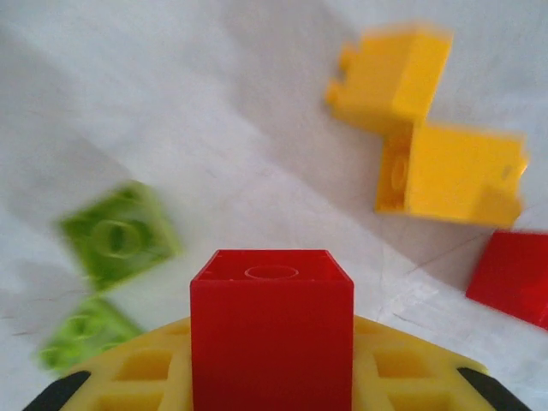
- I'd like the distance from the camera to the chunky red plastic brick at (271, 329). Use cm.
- ~5.2 centimeters.
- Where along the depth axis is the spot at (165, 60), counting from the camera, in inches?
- ~5.7 inches.
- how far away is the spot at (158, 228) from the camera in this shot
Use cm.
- ~12.0 centimeters.
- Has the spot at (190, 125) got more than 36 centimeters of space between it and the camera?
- Nope.
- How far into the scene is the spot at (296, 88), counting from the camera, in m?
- ~0.145 meters.
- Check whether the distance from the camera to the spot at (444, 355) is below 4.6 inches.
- Yep.
